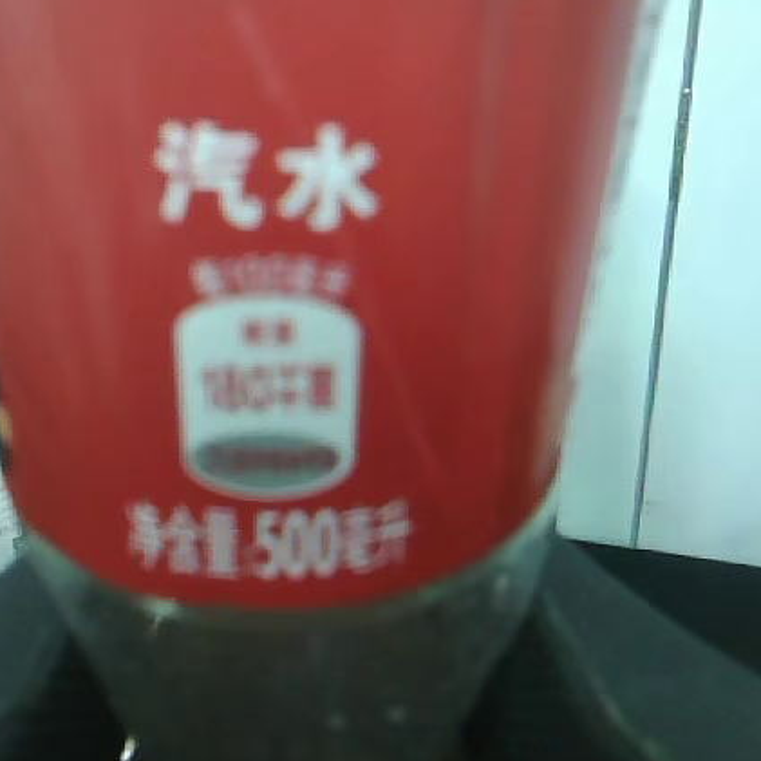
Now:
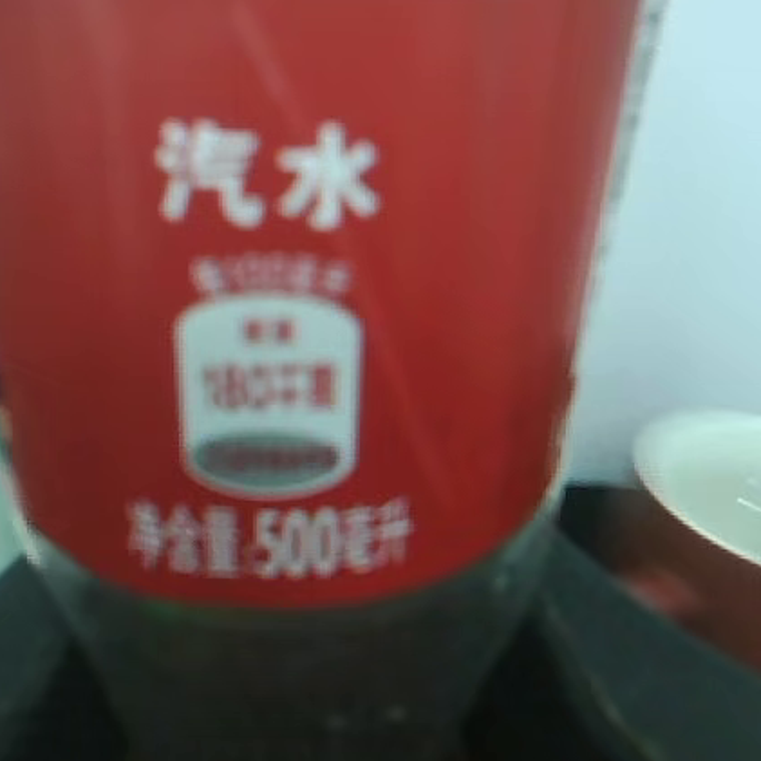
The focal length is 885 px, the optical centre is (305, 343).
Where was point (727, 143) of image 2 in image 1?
out of view
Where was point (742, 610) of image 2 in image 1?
out of view
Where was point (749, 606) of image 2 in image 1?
out of view
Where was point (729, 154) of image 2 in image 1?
out of view
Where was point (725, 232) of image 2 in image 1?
out of view
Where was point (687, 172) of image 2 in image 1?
out of view
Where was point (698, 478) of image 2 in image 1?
out of view
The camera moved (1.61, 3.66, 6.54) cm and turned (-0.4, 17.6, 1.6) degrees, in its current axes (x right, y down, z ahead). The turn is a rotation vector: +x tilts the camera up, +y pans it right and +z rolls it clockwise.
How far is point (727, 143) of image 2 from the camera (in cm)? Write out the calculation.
Match in image 1: out of view, so can't triangulate
Depth by eye: about 34.8 cm
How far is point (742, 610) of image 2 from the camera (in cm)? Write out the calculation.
Match in image 1: out of view, so can't triangulate
Depth by eye: about 25.6 cm
